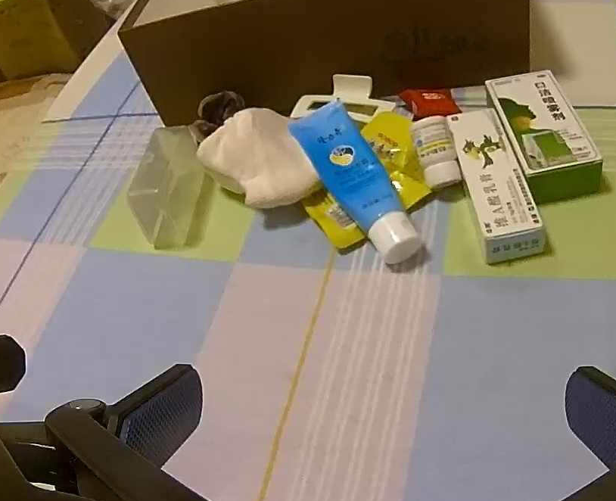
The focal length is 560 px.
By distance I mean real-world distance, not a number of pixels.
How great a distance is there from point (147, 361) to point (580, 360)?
282 mm

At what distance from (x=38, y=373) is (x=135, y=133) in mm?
269

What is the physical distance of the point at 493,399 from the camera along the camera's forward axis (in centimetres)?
30.0

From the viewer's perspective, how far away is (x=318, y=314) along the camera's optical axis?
0.369m

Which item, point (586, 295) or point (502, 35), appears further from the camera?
point (502, 35)

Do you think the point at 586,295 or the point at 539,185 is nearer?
the point at 586,295

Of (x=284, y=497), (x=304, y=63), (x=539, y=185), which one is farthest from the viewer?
(x=304, y=63)

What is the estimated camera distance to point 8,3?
45.23 inches

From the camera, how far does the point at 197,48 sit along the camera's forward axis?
460mm

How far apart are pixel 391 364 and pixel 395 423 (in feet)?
0.124

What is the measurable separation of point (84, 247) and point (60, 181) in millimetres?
117

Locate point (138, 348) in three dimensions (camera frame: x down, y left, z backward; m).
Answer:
(0.070, 0.122, -0.389)

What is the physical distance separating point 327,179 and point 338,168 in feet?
0.045

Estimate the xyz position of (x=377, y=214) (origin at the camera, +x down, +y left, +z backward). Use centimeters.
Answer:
(-2.3, -4.5, -36.5)

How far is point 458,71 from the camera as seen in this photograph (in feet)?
1.500

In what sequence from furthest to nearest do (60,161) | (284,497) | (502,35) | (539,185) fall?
(60,161) > (502,35) > (539,185) > (284,497)

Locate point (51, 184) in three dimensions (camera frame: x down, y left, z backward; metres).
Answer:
(-0.067, 0.271, -0.548)

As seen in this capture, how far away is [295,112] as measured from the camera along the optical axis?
1.540 ft

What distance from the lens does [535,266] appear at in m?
0.344

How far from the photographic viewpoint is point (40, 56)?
1.317m

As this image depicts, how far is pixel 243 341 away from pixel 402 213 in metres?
0.135

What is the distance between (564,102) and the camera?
0.390m

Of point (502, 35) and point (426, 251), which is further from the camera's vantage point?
point (502, 35)
